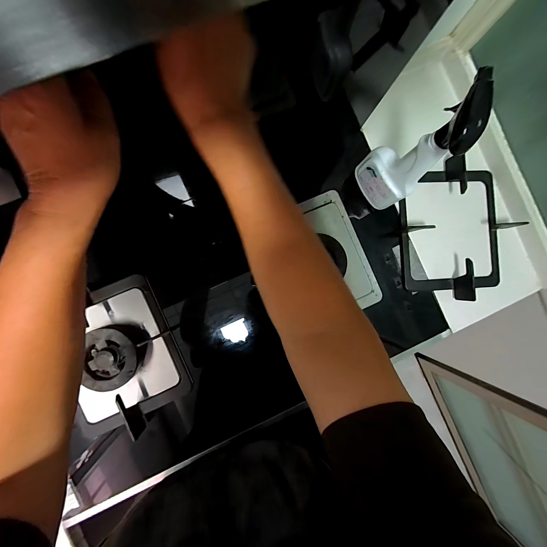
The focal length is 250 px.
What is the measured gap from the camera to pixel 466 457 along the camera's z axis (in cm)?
137.3

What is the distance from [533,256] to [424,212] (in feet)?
0.855

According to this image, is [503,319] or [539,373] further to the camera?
[503,319]

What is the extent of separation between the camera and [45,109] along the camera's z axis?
0.533 ft

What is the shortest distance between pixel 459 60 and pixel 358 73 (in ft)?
0.703

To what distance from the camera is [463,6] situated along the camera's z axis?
498 millimetres

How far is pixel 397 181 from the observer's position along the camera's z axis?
455mm

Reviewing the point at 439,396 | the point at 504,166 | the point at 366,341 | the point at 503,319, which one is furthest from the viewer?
the point at 439,396

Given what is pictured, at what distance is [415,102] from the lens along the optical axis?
0.636 metres

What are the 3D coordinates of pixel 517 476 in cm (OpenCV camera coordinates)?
(103.0, 85.6, 105.9)

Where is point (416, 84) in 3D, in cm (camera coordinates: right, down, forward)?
(35.3, -46.6, 62.0)

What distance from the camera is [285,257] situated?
251mm

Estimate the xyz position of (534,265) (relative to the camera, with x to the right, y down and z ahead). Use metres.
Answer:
(0.610, -0.019, 0.588)

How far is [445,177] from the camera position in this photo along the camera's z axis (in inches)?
22.47

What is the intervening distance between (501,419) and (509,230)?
0.883m

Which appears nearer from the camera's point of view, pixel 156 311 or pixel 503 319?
pixel 156 311

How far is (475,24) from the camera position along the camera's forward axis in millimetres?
498

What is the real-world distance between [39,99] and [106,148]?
0.041 metres

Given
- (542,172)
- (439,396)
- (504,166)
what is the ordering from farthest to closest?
(439,396) → (542,172) → (504,166)

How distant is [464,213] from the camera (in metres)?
0.559

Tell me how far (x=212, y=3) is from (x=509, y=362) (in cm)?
127.7

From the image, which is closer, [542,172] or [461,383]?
[542,172]

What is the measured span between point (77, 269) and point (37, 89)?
0.122 meters
